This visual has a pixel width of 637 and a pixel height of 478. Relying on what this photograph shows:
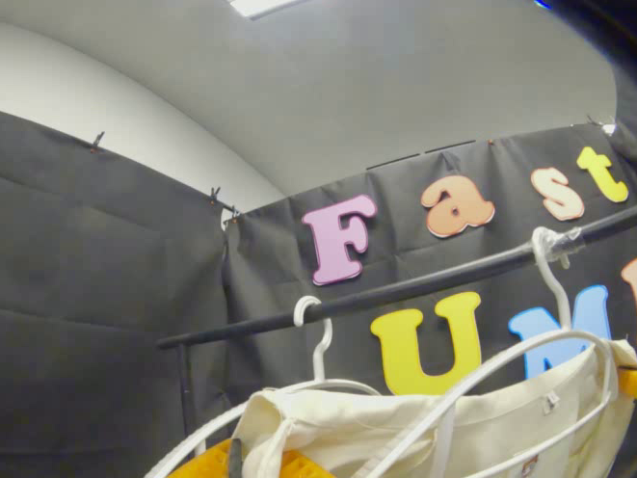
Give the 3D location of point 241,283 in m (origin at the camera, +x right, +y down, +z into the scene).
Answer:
(-0.300, 0.198, 1.163)

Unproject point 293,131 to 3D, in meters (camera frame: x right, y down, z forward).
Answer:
(-0.189, -1.189, 2.835)

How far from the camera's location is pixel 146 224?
1026 millimetres

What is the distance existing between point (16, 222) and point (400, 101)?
2.80 m

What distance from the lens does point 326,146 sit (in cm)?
297.4

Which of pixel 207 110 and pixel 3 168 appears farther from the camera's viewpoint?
pixel 207 110

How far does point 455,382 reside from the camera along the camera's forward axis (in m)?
0.69

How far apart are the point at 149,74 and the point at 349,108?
5.935 ft

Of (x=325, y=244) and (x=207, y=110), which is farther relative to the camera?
(x=207, y=110)

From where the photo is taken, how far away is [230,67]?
7.116ft

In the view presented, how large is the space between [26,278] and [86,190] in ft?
1.52

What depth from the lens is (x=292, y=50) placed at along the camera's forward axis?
2047 mm

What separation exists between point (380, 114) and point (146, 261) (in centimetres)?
248.0

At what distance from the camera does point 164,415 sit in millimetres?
649

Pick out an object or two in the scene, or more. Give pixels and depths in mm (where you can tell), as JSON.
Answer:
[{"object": "cream garment", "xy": [495, 441]}, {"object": "dark round rail", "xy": [428, 281], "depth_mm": 269}]

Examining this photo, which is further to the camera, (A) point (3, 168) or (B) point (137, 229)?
(B) point (137, 229)

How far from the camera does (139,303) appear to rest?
2.636ft

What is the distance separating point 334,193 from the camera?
1.27m
